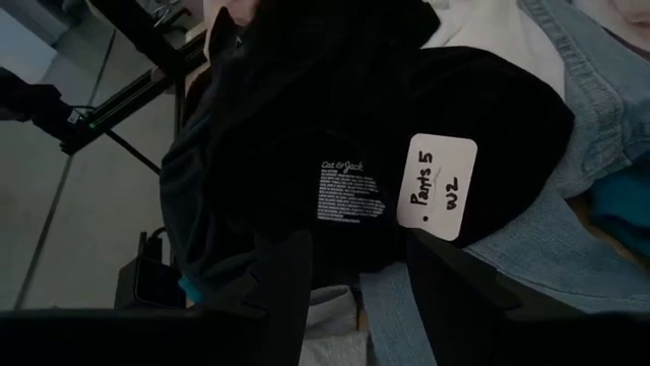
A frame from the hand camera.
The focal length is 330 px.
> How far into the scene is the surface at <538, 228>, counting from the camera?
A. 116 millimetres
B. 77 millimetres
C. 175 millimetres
C
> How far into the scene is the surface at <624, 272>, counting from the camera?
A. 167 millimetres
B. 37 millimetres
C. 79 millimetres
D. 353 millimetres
A
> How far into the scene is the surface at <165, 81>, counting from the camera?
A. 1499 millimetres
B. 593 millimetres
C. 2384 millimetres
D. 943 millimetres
B
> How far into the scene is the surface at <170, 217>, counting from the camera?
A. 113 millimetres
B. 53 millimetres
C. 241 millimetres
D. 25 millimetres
C
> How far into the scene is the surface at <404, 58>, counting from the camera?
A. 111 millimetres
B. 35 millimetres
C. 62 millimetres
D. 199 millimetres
D
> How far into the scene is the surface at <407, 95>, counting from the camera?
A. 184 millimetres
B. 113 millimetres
A
